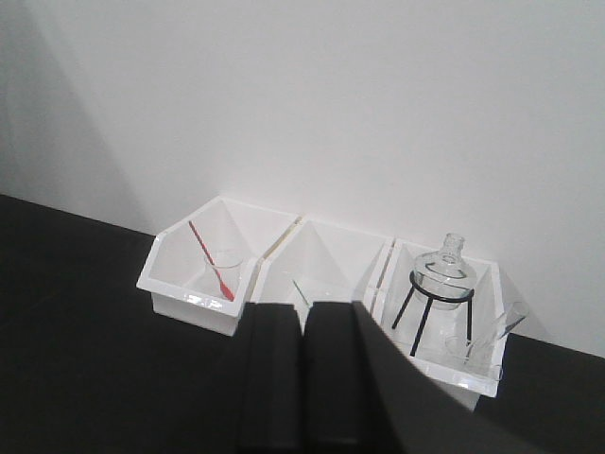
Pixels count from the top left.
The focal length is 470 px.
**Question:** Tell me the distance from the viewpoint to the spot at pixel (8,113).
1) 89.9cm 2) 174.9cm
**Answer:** 1

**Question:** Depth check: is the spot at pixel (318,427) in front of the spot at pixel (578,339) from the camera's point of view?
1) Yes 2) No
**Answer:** 1

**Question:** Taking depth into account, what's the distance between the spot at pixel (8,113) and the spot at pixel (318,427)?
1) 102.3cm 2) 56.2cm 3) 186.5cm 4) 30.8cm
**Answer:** 1

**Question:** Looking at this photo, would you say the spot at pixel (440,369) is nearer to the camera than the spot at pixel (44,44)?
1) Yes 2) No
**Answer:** 1

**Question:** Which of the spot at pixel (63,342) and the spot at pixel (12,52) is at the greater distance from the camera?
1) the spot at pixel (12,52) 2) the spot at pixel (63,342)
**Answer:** 1

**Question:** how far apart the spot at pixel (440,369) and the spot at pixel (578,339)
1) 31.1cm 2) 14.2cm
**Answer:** 1

